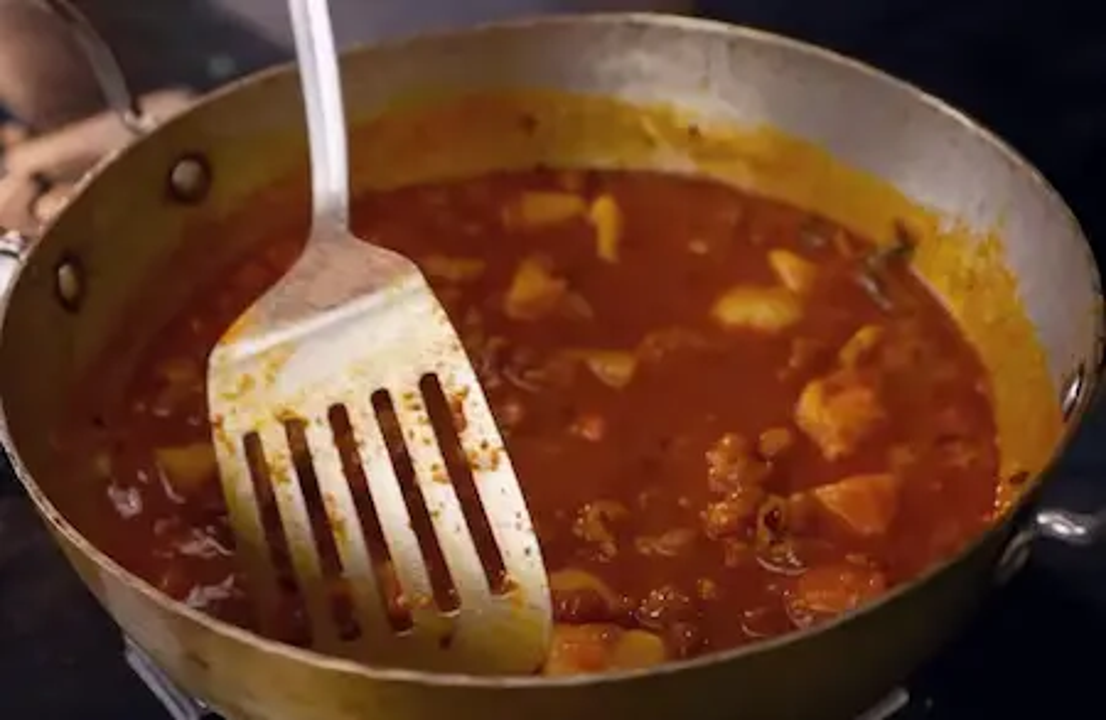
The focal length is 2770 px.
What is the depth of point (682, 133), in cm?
87.4
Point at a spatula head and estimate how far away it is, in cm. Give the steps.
Pixel: (337, 441)
Opposite edges: (283, 278), (465, 672)
Apparent span = √((465 − 283)² + (672 − 278)²) = 434 px
Actual span ≈ 11.5 cm
Distance from the camera = focal length × actual span / apparent span = 2770 × 11.5 / 434 = 73.4 cm
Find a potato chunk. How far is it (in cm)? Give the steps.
Pixel: (600, 649)
Opposite edges: (549, 652), (664, 647)
Apparent span = √((664 − 549)² + (652 − 647)²) = 115 px
Actual span ≈ 2.9 cm
Distance from the camera = focal length × actual span / apparent span = 2770 × 2.9 / 115 = 69.9 cm
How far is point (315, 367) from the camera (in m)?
0.756
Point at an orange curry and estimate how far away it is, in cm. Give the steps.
Pixel: (623, 414)
Opposite edges: (84, 414), (991, 414)
Apparent span = 991 − 84 = 907 px
Actual span ≈ 25.7 cm
Distance from the camera = focal length × actual span / apparent span = 2770 × 25.7 / 907 = 78.5 cm
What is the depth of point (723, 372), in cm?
79.8
